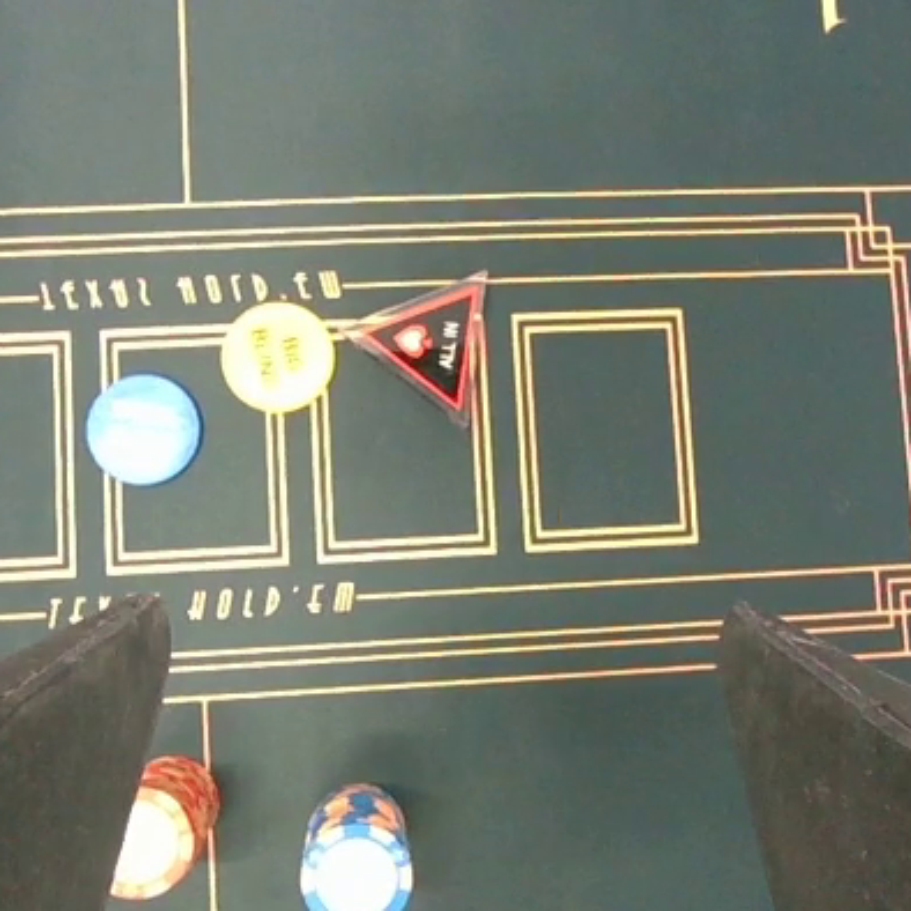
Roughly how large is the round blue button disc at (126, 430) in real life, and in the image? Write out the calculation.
True span ~ 4.9 cm
Endpoints: (86, 430), (200, 430)
Span in pixels = 200 - 86 = 114 px
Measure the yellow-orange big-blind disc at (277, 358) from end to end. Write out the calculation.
True span ~ 5.0 cm
Endpoints: (220, 358), (334, 358)
Span in pixels = 334 - 220 = 114 px
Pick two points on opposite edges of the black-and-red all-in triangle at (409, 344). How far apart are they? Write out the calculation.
True span ~ 5.5 cm
Endpoints: (354, 340), (478, 349)
Span in pixels = sqrt((478 - 354)**2 + (349 - 340)**2) = 124 px
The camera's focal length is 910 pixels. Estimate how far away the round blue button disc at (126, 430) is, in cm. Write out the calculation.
Depth = focal length * true span / span in pixels = 910 * 4.9 / 114 = 39.1 cm
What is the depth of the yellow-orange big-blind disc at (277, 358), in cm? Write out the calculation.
Depth = focal length * true span / span in pixels = 910 * 5.0 / 114 = 39.9 cm
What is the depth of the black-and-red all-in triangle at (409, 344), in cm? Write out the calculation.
Depth = focal length * true span / span in pixels = 910 * 5.5 / 124 = 40.4 cm
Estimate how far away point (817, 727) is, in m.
0.110
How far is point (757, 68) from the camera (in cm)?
42.7
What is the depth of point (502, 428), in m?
0.409
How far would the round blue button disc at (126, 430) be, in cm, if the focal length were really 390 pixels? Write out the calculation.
Depth = focal length * true span / span in pixels = 390 * 4.9 / 114 = 16.8 cm
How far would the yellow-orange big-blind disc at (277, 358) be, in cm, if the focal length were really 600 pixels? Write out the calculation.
Depth = focal length * true span / span in pixels = 600 * 5.0 / 114 = 26.3 cm
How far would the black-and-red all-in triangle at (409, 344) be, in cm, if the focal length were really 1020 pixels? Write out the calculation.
Depth = focal length * true span / span in pixels = 1020 * 5.5 / 124 = 45.2 cm
